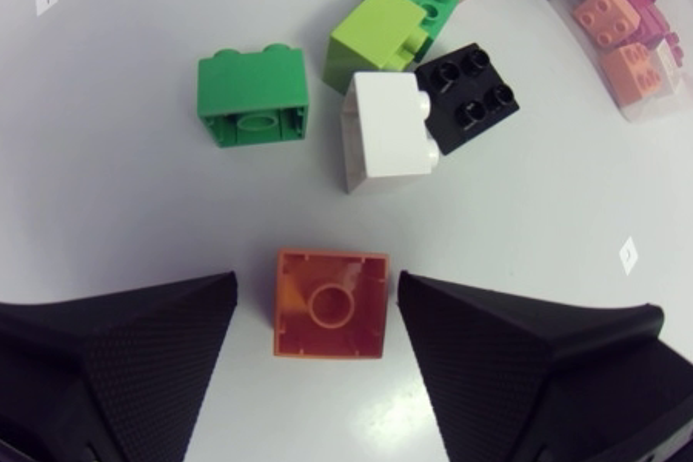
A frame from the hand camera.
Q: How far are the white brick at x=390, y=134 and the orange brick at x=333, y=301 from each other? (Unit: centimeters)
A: 5.1 centimeters
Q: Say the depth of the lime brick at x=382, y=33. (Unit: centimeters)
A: 10.1 centimeters
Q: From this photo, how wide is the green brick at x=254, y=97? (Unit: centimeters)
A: 3.1 centimeters
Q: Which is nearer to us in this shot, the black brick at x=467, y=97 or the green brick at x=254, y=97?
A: the green brick
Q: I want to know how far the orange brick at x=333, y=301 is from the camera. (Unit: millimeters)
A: 100 millimeters
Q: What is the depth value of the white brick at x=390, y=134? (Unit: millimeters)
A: 95 millimeters
